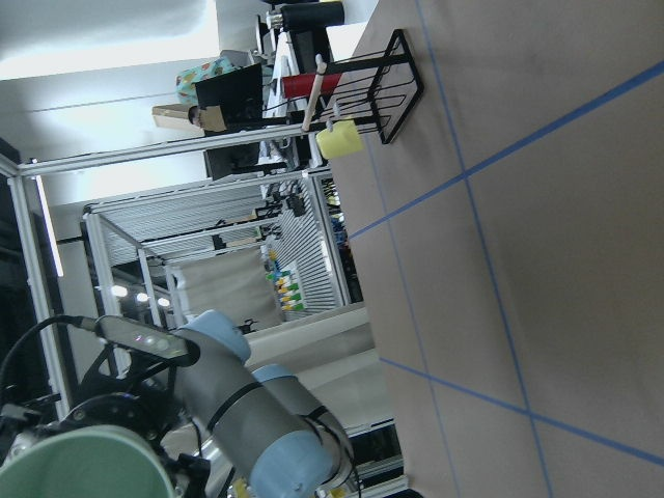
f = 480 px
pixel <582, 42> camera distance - 50.0 centimetres
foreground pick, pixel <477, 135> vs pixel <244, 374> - pixel <244, 374>
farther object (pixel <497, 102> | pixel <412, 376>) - pixel <412, 376>
